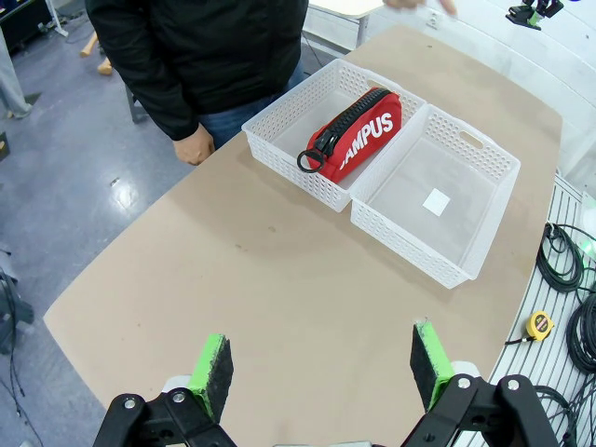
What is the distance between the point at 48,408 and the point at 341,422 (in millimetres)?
1442

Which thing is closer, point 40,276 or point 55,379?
point 55,379

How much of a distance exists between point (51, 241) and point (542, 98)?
2869 millimetres

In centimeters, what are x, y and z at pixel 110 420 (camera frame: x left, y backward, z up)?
(5.8, -8.1, -6.0)

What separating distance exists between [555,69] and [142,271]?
6.816 feet

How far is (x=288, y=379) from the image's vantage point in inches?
16.20

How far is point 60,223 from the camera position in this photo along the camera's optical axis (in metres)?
1.520

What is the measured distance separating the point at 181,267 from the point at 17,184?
205.9 centimetres

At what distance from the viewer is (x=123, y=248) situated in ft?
1.627

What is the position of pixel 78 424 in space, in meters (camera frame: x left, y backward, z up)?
(0.926, -1.031, -0.834)

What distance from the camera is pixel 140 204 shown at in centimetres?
159.9

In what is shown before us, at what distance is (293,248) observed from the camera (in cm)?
50.6

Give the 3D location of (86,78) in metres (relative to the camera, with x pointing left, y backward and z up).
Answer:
(1.728, -2.183, 1.218)

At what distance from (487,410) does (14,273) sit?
2.052 meters

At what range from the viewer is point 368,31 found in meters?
2.024

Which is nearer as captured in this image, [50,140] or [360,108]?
[360,108]

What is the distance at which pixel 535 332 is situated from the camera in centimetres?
53.7

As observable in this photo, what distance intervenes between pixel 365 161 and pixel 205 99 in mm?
349

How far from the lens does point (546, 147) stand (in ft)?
2.145

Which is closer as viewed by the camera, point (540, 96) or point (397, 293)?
point (397, 293)

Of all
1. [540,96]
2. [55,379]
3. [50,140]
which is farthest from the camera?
[50,140]

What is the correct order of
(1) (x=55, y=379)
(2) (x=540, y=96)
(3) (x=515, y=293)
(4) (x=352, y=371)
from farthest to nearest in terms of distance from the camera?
(2) (x=540, y=96) → (1) (x=55, y=379) → (3) (x=515, y=293) → (4) (x=352, y=371)

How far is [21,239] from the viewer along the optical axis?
1.458 meters
